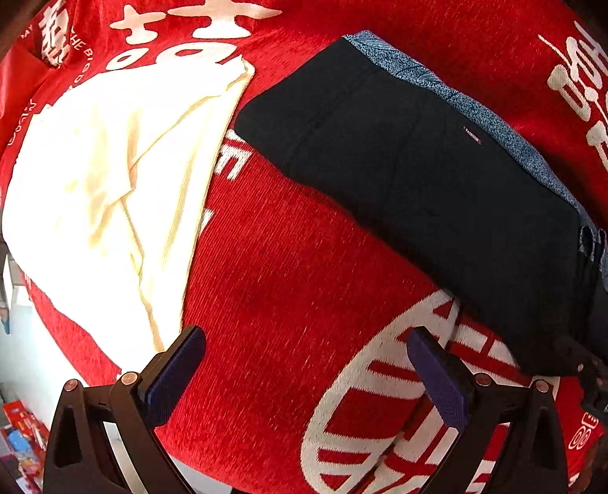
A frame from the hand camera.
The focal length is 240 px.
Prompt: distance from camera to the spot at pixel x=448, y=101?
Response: 16.3cm

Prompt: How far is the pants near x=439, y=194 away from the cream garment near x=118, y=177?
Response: 25.1cm

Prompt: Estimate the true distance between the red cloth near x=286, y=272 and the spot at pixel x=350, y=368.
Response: 7.5cm

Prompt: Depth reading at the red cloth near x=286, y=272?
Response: 15.1cm

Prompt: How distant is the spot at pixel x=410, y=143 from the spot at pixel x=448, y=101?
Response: 8.3cm

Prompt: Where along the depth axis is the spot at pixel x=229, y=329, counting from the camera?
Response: 14.4cm

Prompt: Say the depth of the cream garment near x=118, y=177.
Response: 15.7cm

